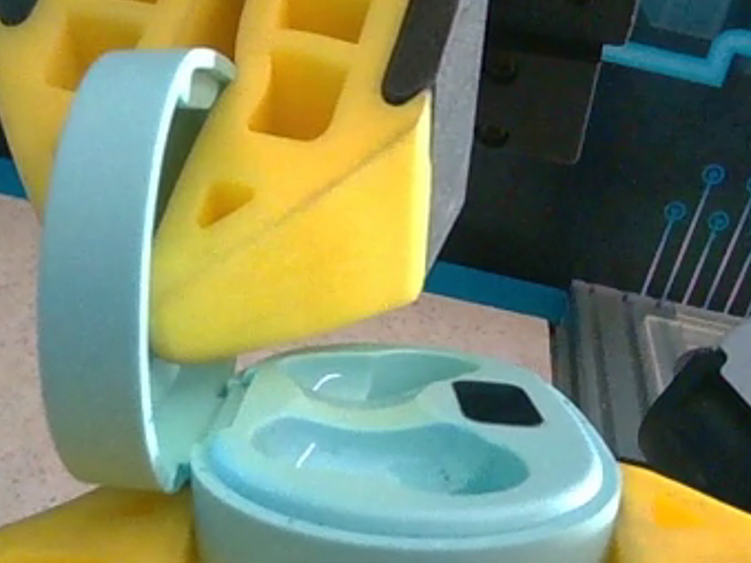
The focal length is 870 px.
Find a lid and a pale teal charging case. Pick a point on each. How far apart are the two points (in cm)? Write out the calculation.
Lid: pixel (127, 413), depth ≈ 6.8 cm
Pale teal charging case: pixel (406, 504), depth ≈ 6.5 cm
Difference across the image ≈ 2.3 cm
Depth difference = 6.8 − 6.5 = 0.3 cm
Straight-line distance = √(difference across the image² + depth difference²) = √(2.3² + 0.3²) = 2.3 cm
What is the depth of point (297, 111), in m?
0.102
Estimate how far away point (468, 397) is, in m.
0.086
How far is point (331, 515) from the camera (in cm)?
6.4
